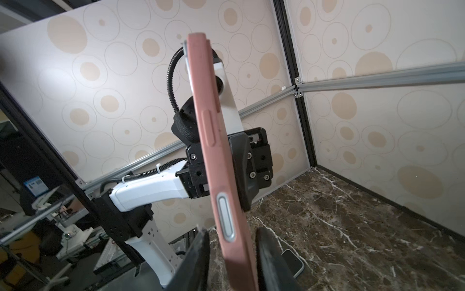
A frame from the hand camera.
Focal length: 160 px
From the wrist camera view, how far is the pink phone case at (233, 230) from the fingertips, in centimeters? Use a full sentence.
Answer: The gap between the jaw tips and the pink phone case at (233, 230) is about 2.7 cm.
